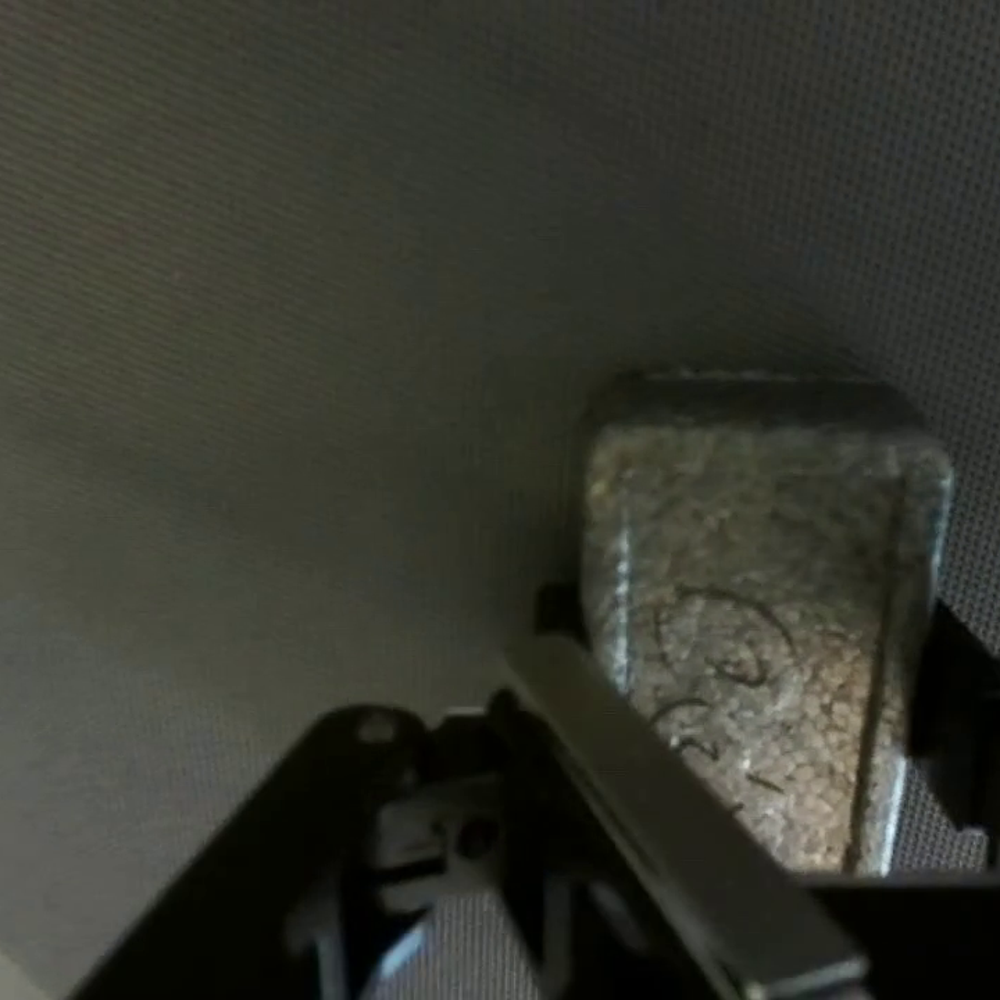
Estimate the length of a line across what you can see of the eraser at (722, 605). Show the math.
Real span ≈ 4.8 cm
Edges: (581, 581), (924, 640)
Span in the image = √((924 - 581)² + (640 - 581)²) = 348 px
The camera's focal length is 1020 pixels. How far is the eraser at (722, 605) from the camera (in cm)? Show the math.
Depth = focal length × real span / span in the image = 1020 × 4.8 / 348 = 14.1 cm
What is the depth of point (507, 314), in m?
0.15
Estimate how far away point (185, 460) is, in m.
0.17
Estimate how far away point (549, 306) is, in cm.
15.4
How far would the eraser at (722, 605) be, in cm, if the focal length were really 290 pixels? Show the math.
Depth = focal length × real span / span in the image = 290 × 4.8 / 348 = 4.0 cm
